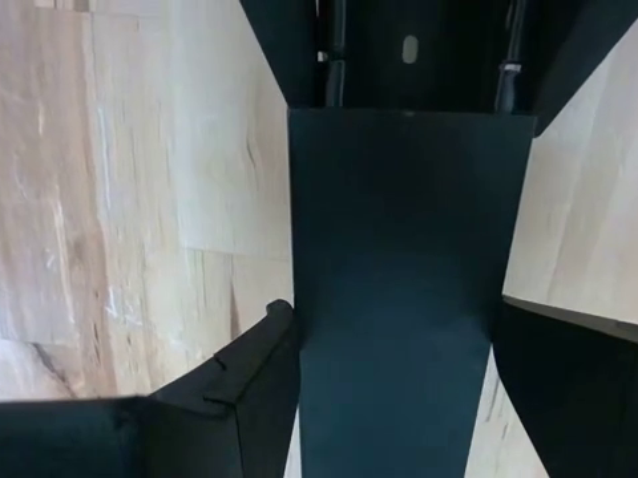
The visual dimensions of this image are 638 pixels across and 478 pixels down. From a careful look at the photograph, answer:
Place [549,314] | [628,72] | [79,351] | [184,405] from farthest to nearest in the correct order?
[79,351], [628,72], [549,314], [184,405]

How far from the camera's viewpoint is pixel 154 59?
0.471 feet

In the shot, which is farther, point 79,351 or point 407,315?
point 79,351

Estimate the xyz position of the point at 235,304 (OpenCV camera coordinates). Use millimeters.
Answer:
(-31, 25, 167)

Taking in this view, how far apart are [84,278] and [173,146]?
0.214 ft

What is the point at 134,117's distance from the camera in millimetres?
151

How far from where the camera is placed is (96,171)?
0.16 metres

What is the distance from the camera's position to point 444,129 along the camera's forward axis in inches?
3.26

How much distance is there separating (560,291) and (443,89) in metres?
0.09

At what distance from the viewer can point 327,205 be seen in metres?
0.09

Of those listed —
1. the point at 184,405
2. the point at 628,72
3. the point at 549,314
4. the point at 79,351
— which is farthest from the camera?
the point at 79,351

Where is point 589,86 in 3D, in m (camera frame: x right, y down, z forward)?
(0.082, -0.046, 0.125)

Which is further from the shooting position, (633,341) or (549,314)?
(549,314)

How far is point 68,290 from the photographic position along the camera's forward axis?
177 millimetres

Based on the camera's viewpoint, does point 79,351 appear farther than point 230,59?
Yes

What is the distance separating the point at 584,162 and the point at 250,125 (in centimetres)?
10.8

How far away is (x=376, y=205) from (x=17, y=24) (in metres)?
0.14

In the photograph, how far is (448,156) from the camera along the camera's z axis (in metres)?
0.09

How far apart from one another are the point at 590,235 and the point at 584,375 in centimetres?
8.5

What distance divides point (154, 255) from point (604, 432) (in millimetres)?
148

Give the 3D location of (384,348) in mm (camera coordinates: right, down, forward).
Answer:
(16, 26, 103)

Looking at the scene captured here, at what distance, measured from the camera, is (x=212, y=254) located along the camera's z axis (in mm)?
162

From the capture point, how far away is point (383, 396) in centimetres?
10.8
